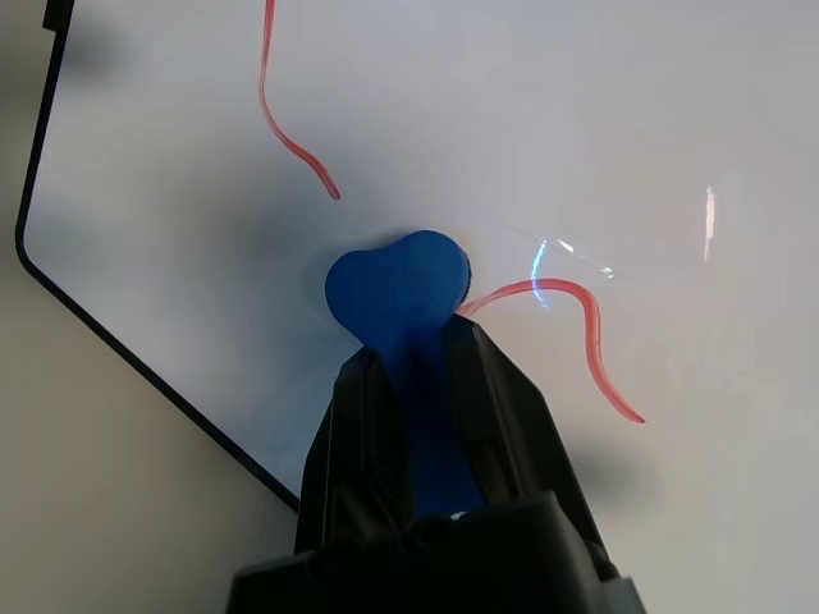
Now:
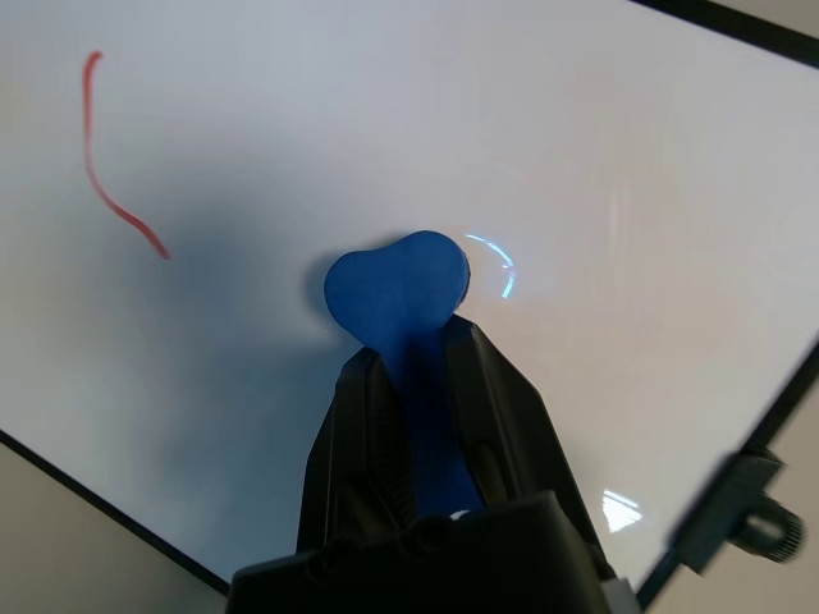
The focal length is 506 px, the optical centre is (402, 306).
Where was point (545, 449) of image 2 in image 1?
on the gripper
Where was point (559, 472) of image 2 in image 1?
on the gripper
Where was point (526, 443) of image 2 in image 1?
on the gripper
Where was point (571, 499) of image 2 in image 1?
on the gripper
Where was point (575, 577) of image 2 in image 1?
on the gripper
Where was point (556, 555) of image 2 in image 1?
on the gripper
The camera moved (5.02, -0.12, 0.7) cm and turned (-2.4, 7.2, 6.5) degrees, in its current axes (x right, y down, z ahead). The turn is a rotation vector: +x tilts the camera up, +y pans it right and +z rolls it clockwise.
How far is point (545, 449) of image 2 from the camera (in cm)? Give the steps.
Match in image 1: it moves with the camera, so can't triangulate
Depth ≈ 8.6 cm
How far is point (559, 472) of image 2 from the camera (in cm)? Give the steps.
Match in image 1: it moves with the camera, so can't triangulate
Depth ≈ 8.1 cm
